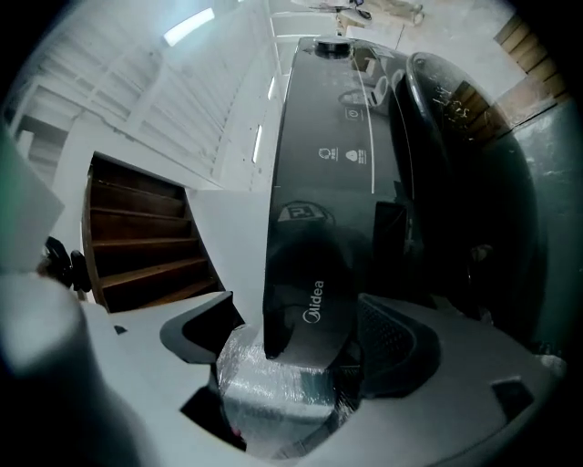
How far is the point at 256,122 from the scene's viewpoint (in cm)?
343.4

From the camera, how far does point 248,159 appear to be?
136.57 inches

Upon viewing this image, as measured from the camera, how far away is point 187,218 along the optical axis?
151.2cm

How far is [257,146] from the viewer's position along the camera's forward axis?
3.23 metres

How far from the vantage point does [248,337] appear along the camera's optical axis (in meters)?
0.45

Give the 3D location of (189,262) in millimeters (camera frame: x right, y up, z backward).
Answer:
(-1073, -332, -1242)

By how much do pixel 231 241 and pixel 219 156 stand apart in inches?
71.50

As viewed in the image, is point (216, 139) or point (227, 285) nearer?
point (227, 285)

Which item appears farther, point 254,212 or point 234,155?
point 234,155

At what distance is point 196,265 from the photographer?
129.3 cm

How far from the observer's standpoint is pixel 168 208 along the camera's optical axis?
50.40 inches

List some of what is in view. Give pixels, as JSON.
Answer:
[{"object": "control knob", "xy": [332, 46]}]

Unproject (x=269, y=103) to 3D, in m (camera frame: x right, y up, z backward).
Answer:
(-0.812, 4.472, -3.831)

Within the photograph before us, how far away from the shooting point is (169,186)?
4.500 ft

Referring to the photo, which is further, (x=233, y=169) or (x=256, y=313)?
(x=233, y=169)

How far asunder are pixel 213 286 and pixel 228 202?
1.02 meters

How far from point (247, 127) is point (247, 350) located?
420.2cm

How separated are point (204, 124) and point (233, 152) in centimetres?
97.6
